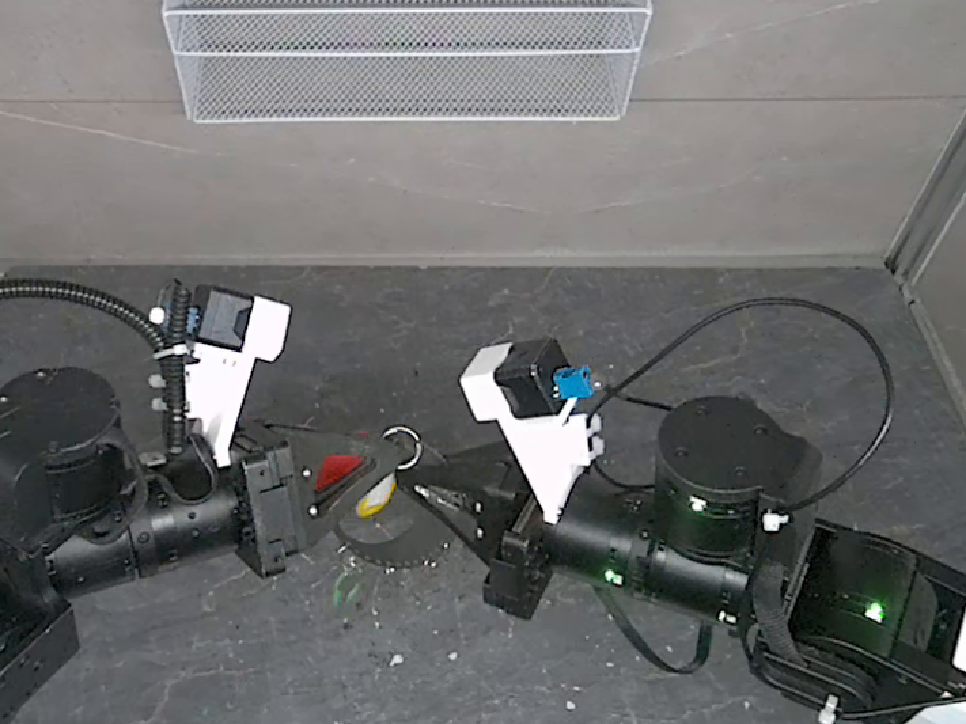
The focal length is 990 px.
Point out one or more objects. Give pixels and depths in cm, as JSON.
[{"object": "white wire mesh basket", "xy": [468, 42], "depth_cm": 90.0}]
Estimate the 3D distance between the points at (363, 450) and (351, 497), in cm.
2.7
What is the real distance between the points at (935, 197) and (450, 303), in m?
0.585
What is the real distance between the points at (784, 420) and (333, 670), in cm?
56.3
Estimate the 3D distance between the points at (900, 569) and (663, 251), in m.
0.838
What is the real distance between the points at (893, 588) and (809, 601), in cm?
3.8
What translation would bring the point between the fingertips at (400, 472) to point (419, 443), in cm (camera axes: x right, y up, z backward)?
1.1, 1.9, 2.2
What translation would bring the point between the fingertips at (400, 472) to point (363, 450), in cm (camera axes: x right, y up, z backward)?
-2.1, 1.7, 3.7
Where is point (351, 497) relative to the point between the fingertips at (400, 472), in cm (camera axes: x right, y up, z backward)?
-2.8, -1.0, 3.9
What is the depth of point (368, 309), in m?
1.188
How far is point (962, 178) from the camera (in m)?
1.134
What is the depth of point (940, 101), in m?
1.096
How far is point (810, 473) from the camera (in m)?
0.433
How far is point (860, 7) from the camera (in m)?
1.004
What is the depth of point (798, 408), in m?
1.097
